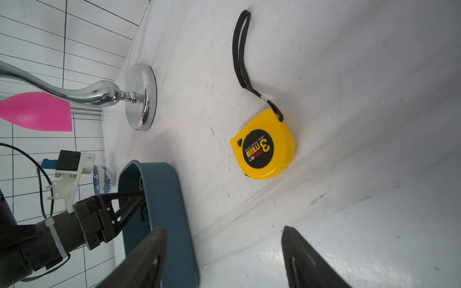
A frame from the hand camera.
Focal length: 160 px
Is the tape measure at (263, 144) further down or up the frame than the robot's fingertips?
In the frame, the tape measure at (263, 144) appears further up.

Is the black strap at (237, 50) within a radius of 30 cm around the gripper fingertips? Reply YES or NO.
YES

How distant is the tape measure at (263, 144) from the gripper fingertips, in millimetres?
Around 82 mm to the tape measure at (263, 144).

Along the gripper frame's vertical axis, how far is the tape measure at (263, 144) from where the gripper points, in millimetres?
Move the gripper 21 mm up.

